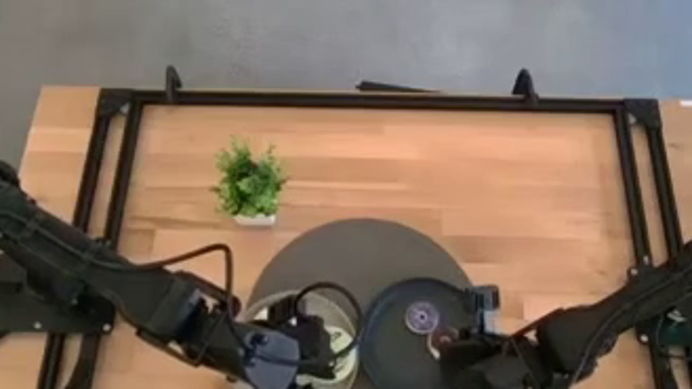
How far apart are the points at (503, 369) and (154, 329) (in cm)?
39.0
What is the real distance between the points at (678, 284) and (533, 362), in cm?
18.6
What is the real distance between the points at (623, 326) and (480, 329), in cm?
23.8
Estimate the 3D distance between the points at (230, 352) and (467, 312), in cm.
37.0
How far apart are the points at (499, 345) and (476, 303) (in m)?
0.068
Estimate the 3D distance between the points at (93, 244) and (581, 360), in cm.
53.2
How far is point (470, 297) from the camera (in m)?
0.901
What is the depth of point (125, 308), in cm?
65.7
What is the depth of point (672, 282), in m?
0.688
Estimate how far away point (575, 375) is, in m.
0.754
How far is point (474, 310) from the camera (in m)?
0.900
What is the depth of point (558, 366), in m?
0.760
